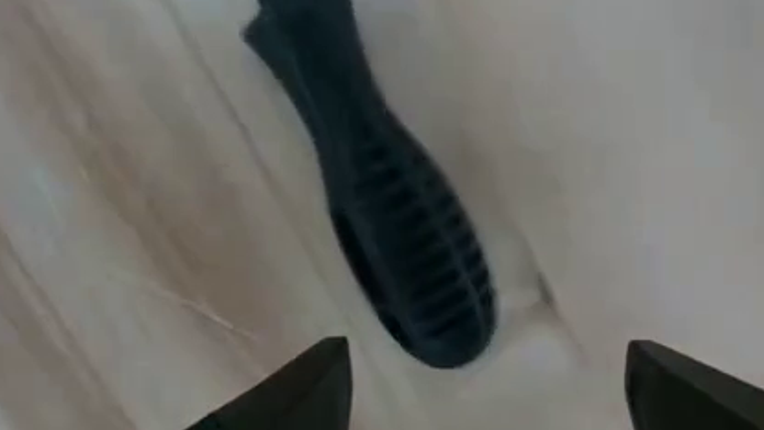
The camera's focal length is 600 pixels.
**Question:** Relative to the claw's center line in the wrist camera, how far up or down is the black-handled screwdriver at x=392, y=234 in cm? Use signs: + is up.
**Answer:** 1.8

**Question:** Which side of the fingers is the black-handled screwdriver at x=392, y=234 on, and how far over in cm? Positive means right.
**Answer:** -2.0

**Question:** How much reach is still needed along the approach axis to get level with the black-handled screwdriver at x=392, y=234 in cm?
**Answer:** 2.1

